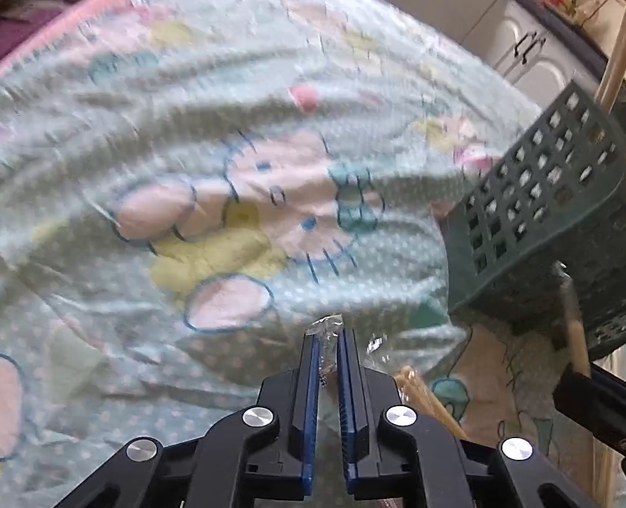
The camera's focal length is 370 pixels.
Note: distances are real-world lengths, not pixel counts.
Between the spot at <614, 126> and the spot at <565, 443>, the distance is 19 centimetres.
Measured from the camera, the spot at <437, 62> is 37 centimetres away.
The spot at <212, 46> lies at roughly 21 centimetres from the camera.
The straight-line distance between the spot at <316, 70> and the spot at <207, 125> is 11 centimetres.
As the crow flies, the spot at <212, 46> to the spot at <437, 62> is 28 centimetres.
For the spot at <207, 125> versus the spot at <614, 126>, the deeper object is the spot at <207, 125>.
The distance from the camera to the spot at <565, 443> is 17 centimetres.
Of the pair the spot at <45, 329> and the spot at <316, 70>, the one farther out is the spot at <316, 70>.
